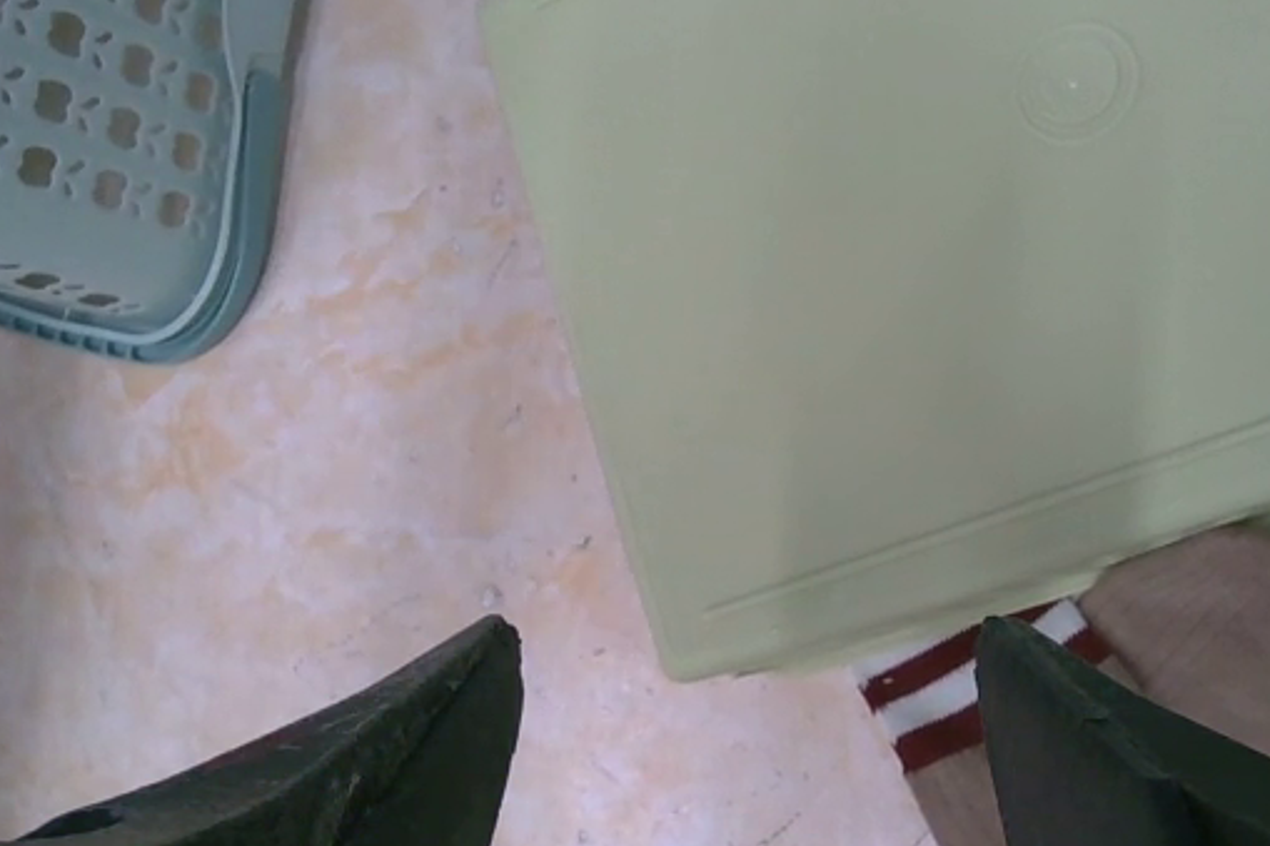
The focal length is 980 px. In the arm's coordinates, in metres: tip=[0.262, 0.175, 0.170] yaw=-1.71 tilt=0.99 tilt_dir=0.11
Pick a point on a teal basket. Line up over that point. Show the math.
Teal basket: pixel (138, 13)
Going straight down, the gripper lands at: (874, 616)
Error right in the image ~ -0.268 m
Error up in the image ~ 0.203 m
Image right, in the arm's axes = (cos(yaw), sin(yaw)) = (cos(-1.71), sin(-1.71)) = (-0.139, -0.990)
Image up, in the arm's axes = (-sin(yaw), cos(yaw)) = (0.990, -0.139)
Move = error right * image right + error up * image up = -0.268 * (-0.139, -0.990) + 0.203 * (0.990, -0.139) = (0.238, 0.237) m
Target = tip + move = (0.262, 0.175) + (0.238, 0.237) = (0.500, 0.412) m
Length of the move = sqrt(0.238**2 + 0.237**2) = 0.336 m
Lined up before moving (within 0.02 m)? 0.336 >= 0.02, so no
